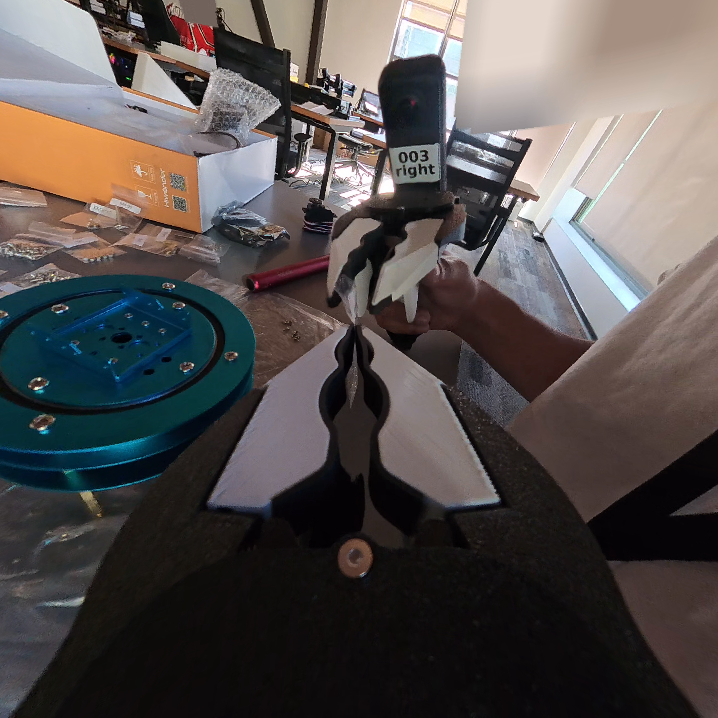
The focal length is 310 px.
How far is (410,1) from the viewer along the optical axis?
177.84 inches

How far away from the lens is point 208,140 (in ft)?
1.602

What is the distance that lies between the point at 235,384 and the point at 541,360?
29.3 cm

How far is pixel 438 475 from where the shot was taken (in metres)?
0.069

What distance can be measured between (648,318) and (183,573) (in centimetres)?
30.0

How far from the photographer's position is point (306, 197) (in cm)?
64.0

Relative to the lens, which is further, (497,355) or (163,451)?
(497,355)

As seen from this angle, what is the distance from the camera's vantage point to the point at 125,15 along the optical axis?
3639 mm

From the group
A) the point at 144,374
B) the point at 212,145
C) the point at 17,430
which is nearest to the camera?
the point at 17,430

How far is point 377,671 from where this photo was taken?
0.133 feet

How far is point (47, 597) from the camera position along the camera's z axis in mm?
131

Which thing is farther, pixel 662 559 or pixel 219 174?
pixel 219 174

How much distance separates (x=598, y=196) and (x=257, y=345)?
4.731m

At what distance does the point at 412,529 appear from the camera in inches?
2.88

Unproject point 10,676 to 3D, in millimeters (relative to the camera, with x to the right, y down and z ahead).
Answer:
(-127, 116, 115)

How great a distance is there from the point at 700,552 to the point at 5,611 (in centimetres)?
31.5

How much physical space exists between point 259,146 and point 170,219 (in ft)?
0.763

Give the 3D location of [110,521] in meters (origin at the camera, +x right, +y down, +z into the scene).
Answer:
(-0.124, 0.081, 0.156)

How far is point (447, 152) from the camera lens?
189.1cm

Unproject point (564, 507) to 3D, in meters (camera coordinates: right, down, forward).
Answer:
(0.042, 0.030, 0.064)

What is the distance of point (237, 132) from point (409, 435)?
24.57 inches

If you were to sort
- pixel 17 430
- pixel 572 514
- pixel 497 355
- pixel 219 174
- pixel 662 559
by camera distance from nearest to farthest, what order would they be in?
pixel 572 514
pixel 17 430
pixel 662 559
pixel 497 355
pixel 219 174

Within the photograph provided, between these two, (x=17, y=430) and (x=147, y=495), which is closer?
(x=147, y=495)
